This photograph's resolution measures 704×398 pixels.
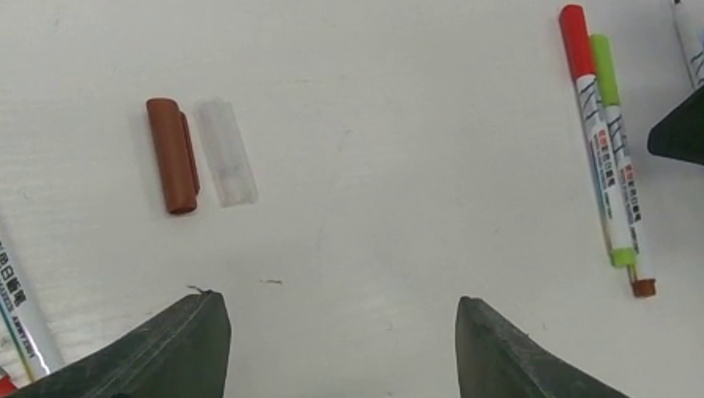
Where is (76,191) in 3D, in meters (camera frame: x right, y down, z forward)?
(-0.094, -0.003, 0.234)

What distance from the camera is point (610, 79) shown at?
14.07 inches

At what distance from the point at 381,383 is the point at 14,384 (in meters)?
0.127

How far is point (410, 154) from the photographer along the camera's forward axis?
11.79 inches

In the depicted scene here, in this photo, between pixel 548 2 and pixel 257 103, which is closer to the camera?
pixel 257 103

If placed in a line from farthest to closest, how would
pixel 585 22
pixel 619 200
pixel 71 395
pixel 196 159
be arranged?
pixel 585 22
pixel 619 200
pixel 196 159
pixel 71 395

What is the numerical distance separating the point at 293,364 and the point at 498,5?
8.45 inches

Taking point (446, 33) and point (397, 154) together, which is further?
point (446, 33)

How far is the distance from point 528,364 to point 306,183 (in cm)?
18.3

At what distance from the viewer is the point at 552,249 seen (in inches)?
12.45

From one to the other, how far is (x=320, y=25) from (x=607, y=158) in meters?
0.155

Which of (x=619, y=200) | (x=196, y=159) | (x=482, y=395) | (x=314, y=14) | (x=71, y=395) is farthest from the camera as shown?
(x=619, y=200)

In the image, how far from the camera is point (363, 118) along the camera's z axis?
0.969ft

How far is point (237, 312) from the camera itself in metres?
0.244

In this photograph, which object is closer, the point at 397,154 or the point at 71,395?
the point at 71,395

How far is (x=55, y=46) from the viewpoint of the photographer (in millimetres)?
248

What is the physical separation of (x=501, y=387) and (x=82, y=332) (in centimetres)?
16.6

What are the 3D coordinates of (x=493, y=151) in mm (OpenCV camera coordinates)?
(66, -22, 320)

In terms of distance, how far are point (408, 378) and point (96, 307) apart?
11.9cm

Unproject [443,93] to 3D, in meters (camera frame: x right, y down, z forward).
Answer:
(0.042, -0.049, 0.318)

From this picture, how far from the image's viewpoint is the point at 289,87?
28.4 centimetres

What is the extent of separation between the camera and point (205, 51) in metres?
0.273

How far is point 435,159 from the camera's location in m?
0.304
